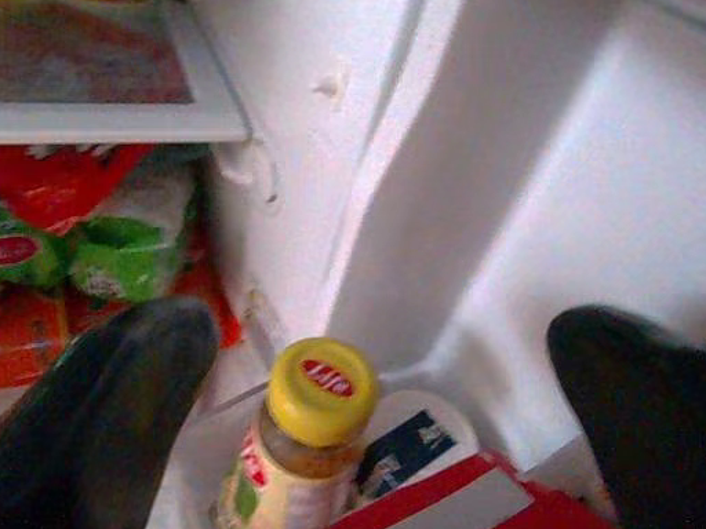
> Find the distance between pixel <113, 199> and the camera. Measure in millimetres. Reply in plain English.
Looking through the camera, pixel <113, 199> is about 385 mm away.
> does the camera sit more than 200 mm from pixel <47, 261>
yes
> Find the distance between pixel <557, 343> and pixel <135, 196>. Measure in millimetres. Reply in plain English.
Taking depth into account, pixel <557, 343> and pixel <135, 196> are 349 mm apart.
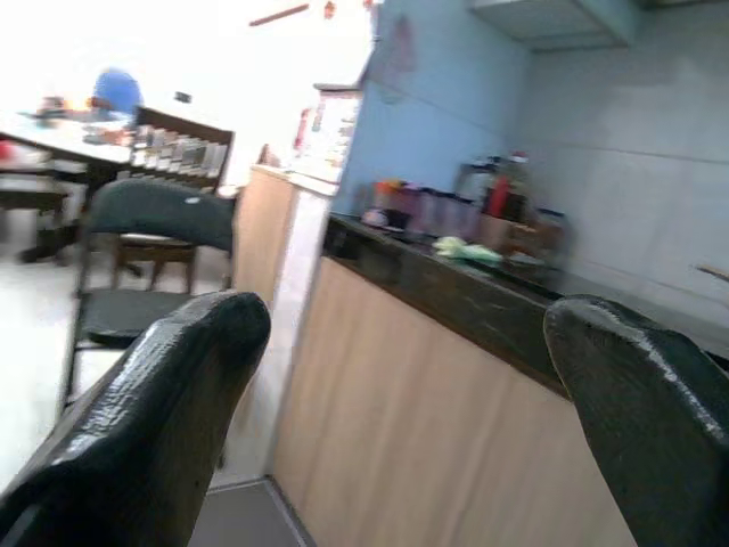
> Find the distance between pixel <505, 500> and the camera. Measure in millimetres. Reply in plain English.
Looking through the camera, pixel <505, 500> is about 878 mm away.
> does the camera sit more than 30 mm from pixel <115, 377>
yes
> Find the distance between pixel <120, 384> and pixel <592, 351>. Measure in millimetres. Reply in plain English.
Taking depth into account, pixel <120, 384> and pixel <592, 351> are 80 mm apart.
